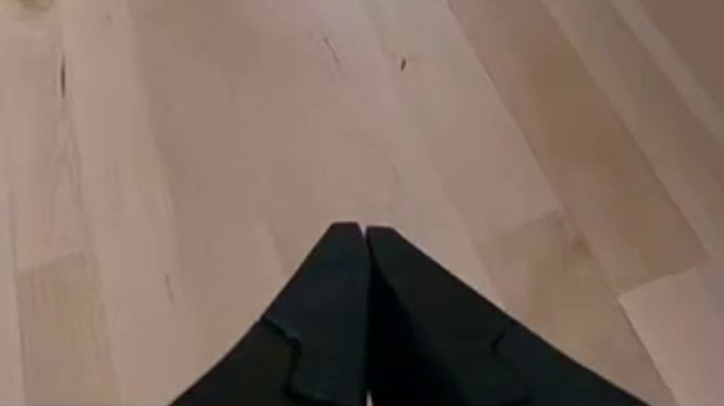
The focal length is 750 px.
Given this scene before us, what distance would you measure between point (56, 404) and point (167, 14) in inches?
9.65

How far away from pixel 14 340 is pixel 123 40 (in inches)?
7.73

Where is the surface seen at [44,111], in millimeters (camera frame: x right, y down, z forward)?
(-198, -56, 446)

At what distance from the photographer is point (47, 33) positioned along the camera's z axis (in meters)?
0.474

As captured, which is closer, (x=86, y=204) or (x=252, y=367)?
(x=252, y=367)

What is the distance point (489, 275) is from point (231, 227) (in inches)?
5.28

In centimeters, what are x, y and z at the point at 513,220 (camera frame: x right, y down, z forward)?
(7.3, 0.8, 37.5)

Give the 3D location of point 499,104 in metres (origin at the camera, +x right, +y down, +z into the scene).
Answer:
(0.072, -0.053, 0.404)

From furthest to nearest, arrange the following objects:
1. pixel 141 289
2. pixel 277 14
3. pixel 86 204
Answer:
pixel 277 14 → pixel 86 204 → pixel 141 289

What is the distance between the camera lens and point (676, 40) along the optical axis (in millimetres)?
407

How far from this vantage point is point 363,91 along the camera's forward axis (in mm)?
421

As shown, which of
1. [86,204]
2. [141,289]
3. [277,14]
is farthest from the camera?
[277,14]

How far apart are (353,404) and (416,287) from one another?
2.6cm

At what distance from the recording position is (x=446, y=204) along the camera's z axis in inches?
15.10

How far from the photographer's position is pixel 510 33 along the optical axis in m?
0.423

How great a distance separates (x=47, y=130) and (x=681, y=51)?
36.5 cm

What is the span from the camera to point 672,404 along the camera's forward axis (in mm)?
330

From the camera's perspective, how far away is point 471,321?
3.04 inches

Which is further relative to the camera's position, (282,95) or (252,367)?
(282,95)

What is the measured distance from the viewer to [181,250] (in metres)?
0.392

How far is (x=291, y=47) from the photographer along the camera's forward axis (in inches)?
17.37

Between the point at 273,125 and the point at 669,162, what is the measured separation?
0.675 feet

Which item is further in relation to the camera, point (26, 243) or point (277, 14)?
point (277, 14)
